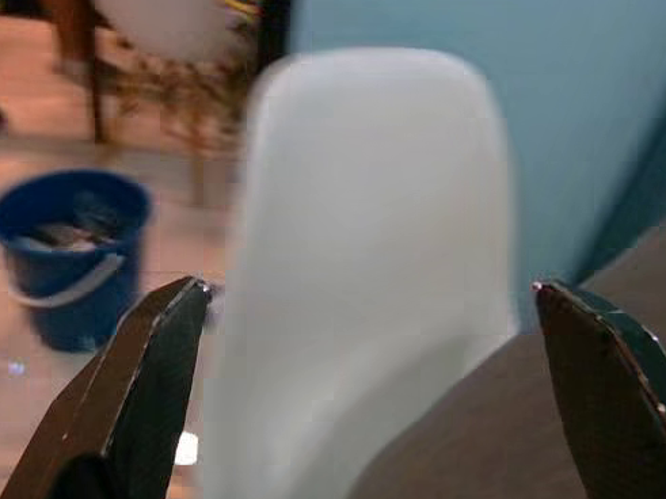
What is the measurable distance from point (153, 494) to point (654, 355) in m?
0.07

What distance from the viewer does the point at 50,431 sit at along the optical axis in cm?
7.1

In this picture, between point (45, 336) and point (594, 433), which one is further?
point (45, 336)

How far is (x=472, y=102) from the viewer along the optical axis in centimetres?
48.7

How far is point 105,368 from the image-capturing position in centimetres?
7.8

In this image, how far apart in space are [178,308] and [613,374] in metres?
0.07

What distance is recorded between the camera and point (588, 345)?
89mm

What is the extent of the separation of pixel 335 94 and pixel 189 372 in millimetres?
334

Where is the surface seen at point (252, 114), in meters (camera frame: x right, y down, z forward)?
(-0.056, -0.096, 0.389)

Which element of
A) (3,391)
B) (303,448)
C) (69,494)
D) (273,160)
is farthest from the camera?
(3,391)

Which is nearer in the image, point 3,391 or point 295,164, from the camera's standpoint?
point 295,164

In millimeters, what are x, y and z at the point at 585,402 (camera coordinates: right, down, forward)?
(40, 24, 89)

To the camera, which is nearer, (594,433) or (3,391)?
(594,433)

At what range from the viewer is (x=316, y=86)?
390mm

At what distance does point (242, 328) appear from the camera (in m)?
0.40

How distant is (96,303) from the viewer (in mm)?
940

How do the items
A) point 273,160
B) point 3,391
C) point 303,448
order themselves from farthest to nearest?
1. point 3,391
2. point 303,448
3. point 273,160

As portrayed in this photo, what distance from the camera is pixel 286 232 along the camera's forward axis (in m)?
0.41

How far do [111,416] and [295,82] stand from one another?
1.103 ft

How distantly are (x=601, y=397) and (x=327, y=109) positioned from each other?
1.129 feet

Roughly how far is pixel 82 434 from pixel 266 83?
34.6 cm

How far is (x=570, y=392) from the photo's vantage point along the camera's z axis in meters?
0.10

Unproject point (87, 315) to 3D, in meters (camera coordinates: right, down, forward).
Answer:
(-0.415, 0.111, 0.948)
